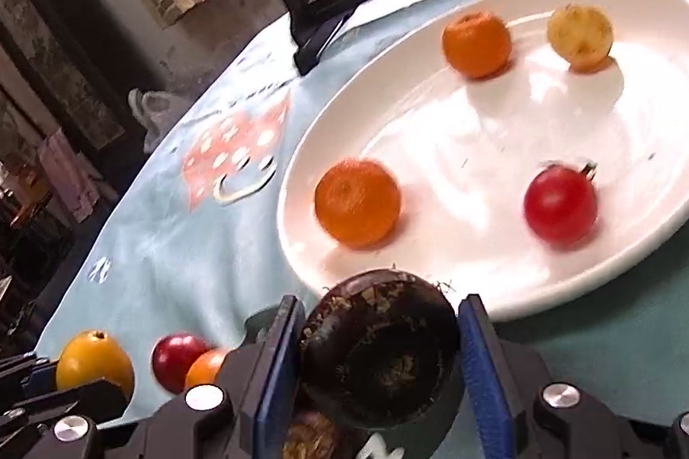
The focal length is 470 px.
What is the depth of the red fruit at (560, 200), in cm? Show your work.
True size ≈ 3.4 cm
Opposite edges: (560, 162), (560, 251)
Apparent size = 251 − 162 = 89 px
Depth = focal length × true size / apparent size = 470 × 3.4 / 89 = 18.0 cm
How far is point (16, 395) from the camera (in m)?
0.168
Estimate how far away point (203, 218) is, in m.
0.388
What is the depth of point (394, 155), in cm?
29.0
